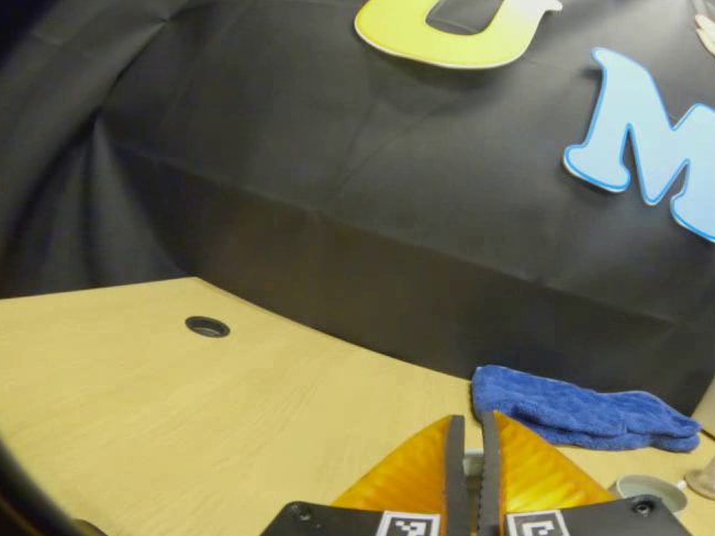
Input: What's the depth to the spot at (x=688, y=141)?
Output: 0.383 meters
Input: Please report the distance between the lens and the spot at (x=713, y=220).
Output: 0.381 meters
Input: When you look at this picture and think about how far things are from the camera, which would you say is nearer, the spot at (x=621, y=433) or the spot at (x=405, y=168)?
Output: the spot at (x=621, y=433)
Input: how far is the spot at (x=621, y=433) from the spot at (x=405, y=168) in real life
Output: 0.515 meters
Input: Distance of the spot at (x=456, y=495) from the lens?
Output: 0.071 meters
Input: is the camera less than 0.3 meters away from the spot at (x=169, y=191)
Output: no
Input: 0.27 meters — is the spot at (x=482, y=207) closer than that to the camera?
Output: no
